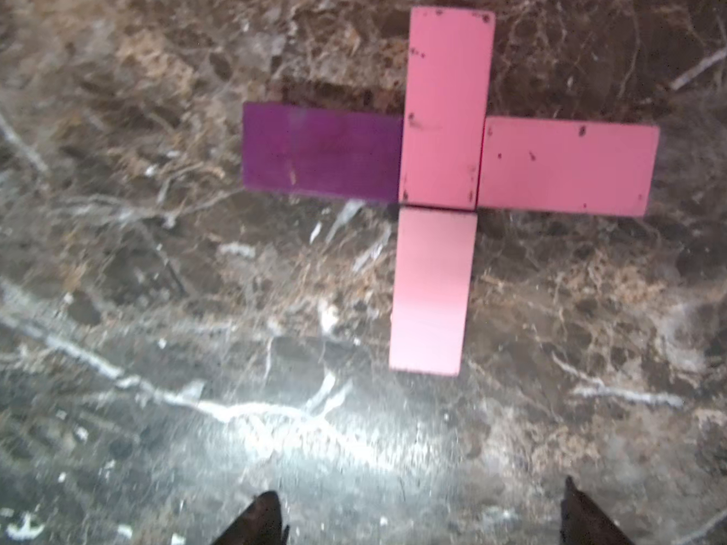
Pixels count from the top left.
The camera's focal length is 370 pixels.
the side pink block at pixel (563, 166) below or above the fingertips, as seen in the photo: Above.
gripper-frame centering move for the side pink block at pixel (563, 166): Right: 0.05 m, up: 0.07 m.
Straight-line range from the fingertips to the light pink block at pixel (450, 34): 0.14 m.
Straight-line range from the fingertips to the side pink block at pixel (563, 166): 0.11 m.
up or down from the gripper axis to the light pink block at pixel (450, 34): Up.
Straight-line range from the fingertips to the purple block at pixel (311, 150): 0.12 m.
